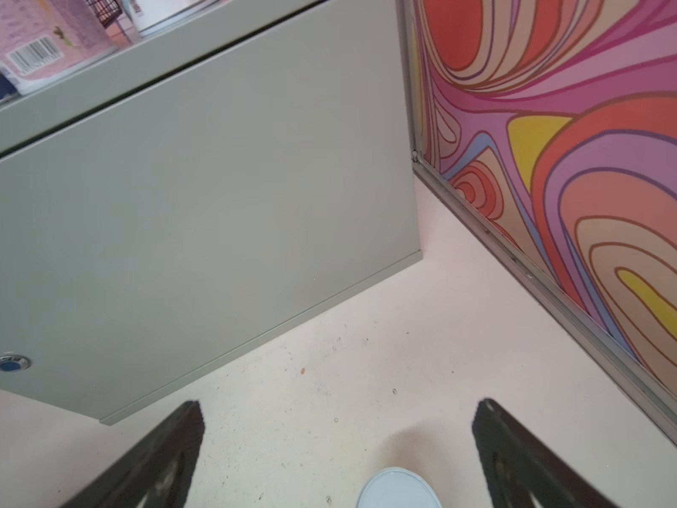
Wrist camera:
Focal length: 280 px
Which of the spot at pixel (16, 214) and the spot at pixel (579, 128) is the camera farther from? -> the spot at pixel (579, 128)
How far away does the spot at pixel (319, 127) sit from the point where this was shot? (Unit: metres) -> 0.269 meters
Please estimate how far the spot at pixel (558, 40) lies from the spot at pixel (319, 127). (Unit: metres) -> 0.241 meters
Give me the depth of the spot at pixel (558, 40). (Unit: metres) -> 0.269 meters
How far is the spot at pixel (100, 367) from me, looking through this camera? (Unit: metres) -> 0.354 meters
the spot at pixel (454, 424) further than 0.7 meters from cam -> no
How far is the spot at pixel (579, 128) away from the spot at pixel (16, 214)? (Unit: metres) -> 0.510 meters
